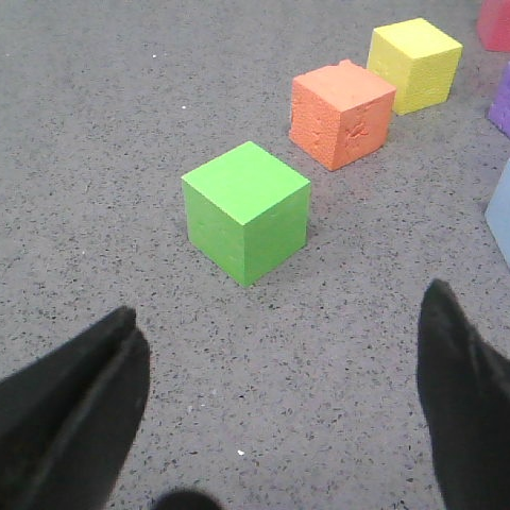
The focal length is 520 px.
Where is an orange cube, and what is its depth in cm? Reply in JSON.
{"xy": [342, 103], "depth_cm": 40.6}
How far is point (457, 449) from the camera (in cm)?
9.6
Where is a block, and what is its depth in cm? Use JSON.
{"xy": [245, 199], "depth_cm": 32.4}
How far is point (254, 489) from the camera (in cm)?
26.6
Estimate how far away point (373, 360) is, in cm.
31.9
